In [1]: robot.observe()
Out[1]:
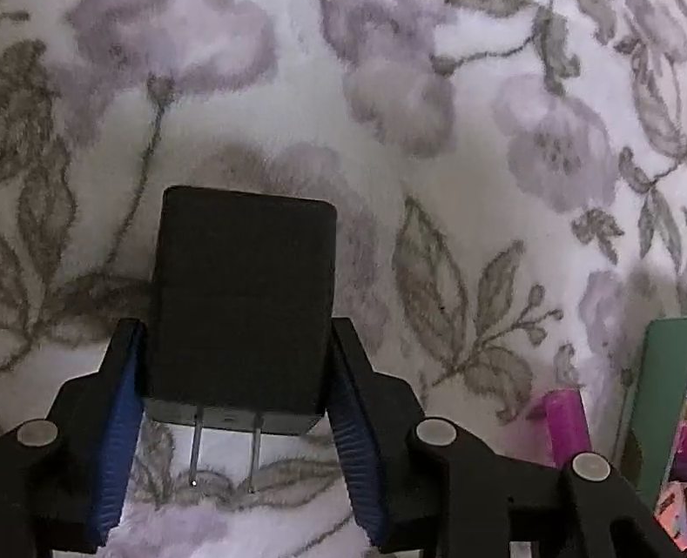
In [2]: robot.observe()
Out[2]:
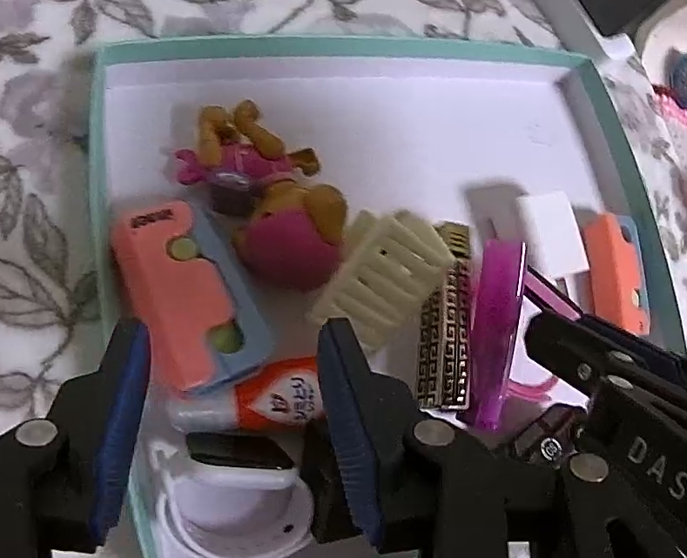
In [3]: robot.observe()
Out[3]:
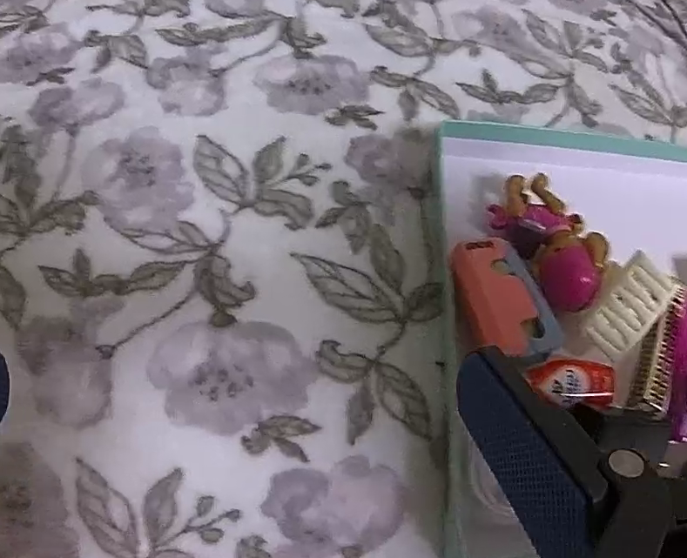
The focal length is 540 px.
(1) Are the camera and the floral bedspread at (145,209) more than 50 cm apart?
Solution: nope
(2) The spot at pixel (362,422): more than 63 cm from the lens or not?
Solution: nope
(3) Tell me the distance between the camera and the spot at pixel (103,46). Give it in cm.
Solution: 33
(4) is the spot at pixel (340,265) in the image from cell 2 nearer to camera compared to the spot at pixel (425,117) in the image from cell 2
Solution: yep
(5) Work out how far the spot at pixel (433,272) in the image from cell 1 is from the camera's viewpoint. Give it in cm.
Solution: 18
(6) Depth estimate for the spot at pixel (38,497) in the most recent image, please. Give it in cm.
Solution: 21
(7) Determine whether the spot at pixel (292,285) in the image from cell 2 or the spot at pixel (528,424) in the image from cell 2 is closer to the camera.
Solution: spot at pixel (292,285) in the image from cell 2
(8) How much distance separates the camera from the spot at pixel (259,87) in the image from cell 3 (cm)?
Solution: 33
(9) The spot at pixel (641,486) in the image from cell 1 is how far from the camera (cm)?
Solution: 19
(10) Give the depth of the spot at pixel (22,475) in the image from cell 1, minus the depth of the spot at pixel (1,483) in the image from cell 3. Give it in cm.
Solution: -15
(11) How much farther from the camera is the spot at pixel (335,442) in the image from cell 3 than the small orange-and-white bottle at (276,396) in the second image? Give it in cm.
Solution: 6
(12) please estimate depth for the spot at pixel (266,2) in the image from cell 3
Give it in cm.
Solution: 36
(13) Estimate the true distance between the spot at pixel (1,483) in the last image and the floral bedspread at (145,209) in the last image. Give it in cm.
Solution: 17
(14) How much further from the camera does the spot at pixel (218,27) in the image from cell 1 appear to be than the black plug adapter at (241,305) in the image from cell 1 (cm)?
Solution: 5
